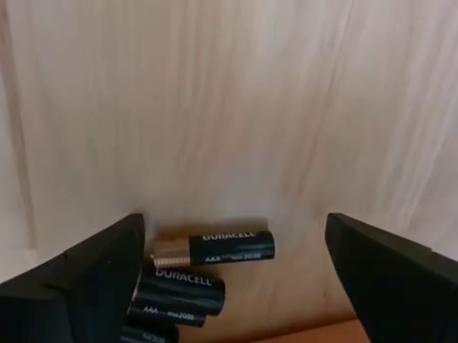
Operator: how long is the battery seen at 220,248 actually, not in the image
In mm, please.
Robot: 43 mm
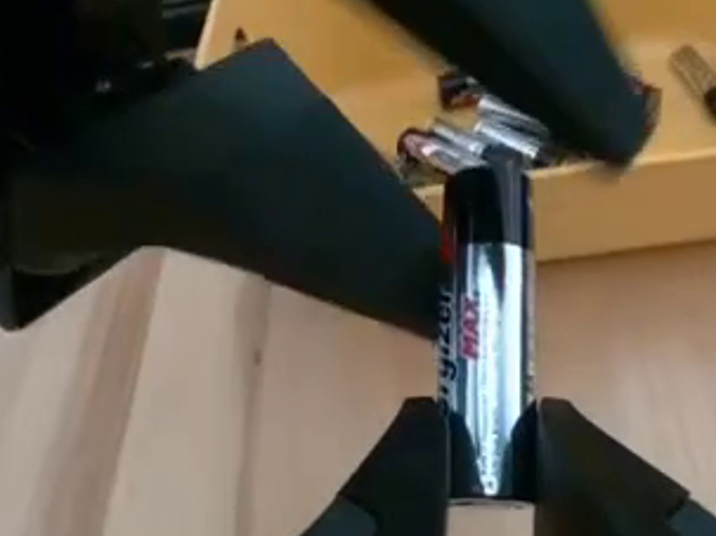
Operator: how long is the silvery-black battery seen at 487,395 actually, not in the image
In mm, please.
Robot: 47 mm
